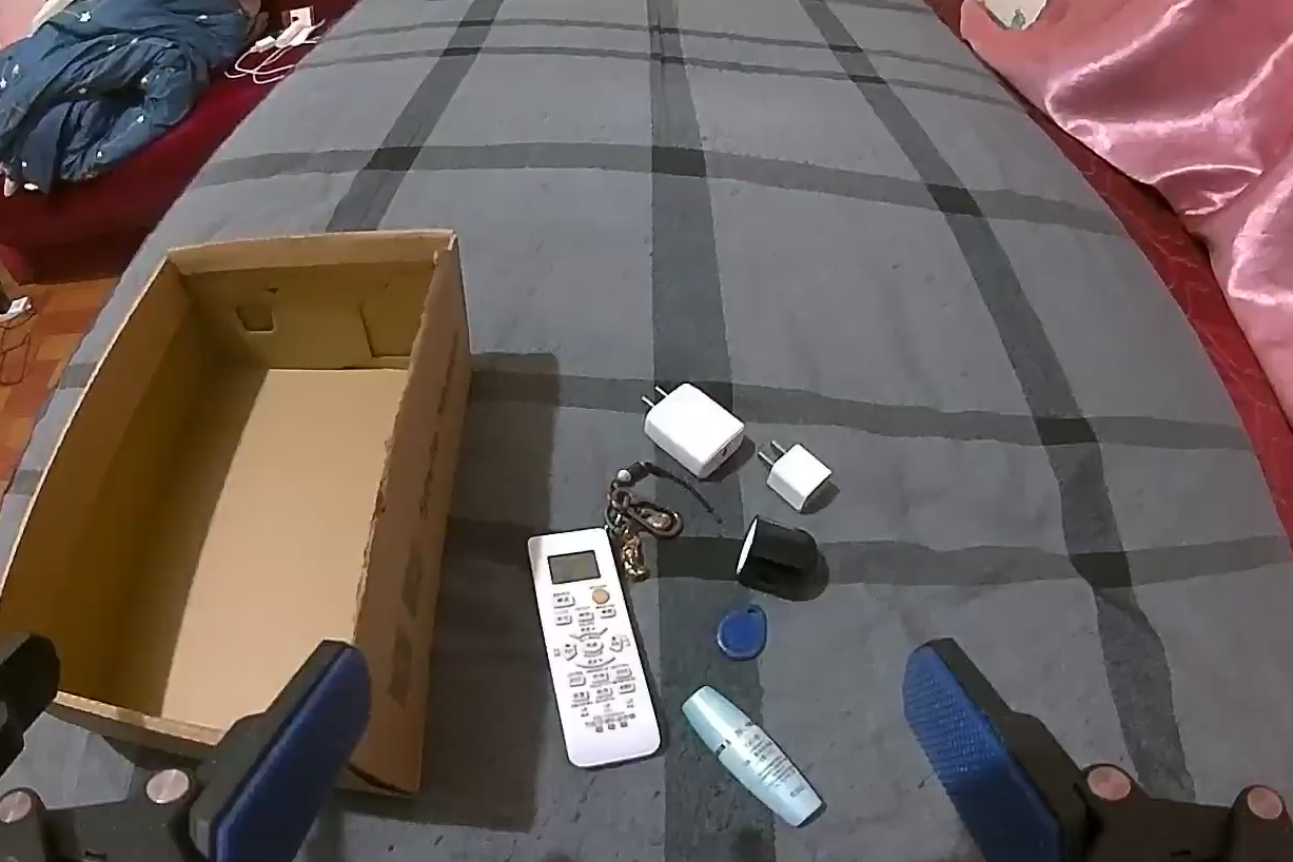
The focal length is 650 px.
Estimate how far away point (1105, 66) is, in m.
0.692
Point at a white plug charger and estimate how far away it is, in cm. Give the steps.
Location: (686, 424)
Opposite edges: (659, 402), (727, 456)
Size in pixels = √((727 - 659)² + (456 - 402)²) = 87 px
True size ≈ 5.5 cm
Depth = focal length × true size / size in pixels = 650 × 5.5 / 87 = 41.1 cm
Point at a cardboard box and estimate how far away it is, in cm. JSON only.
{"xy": [241, 500], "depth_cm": 36.4}
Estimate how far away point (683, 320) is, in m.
0.476
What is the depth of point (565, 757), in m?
0.301
